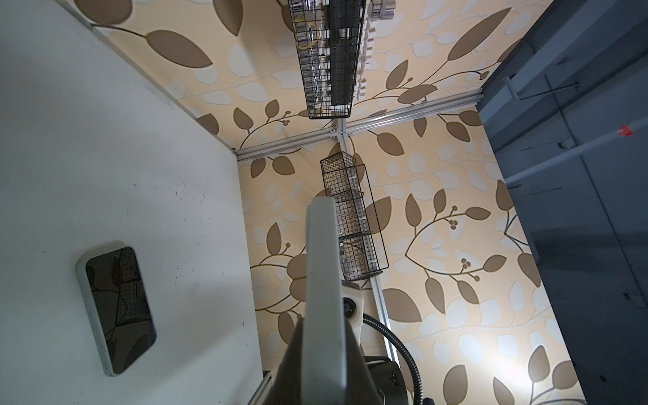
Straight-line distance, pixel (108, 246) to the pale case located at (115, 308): 3.2 in.
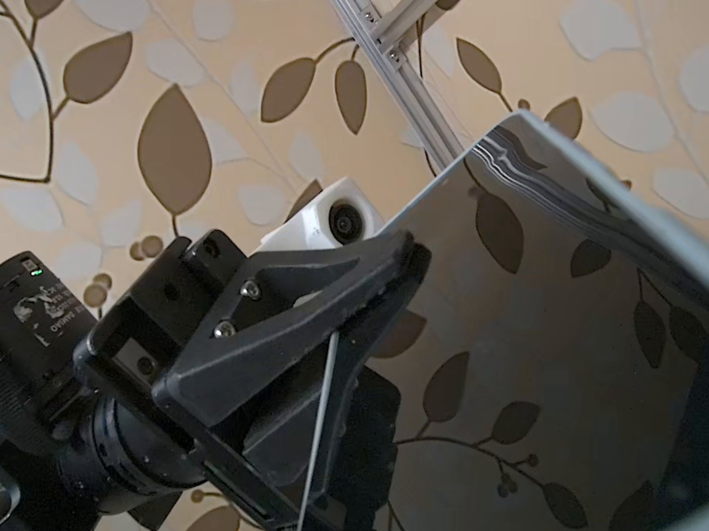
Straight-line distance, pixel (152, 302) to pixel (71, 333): 2.8 in.
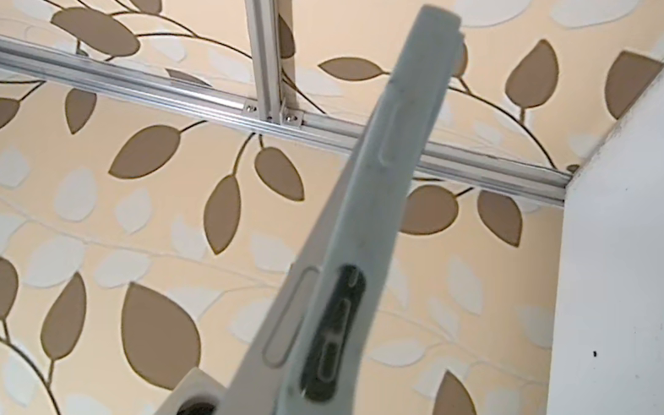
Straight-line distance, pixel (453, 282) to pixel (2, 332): 23.2 in.
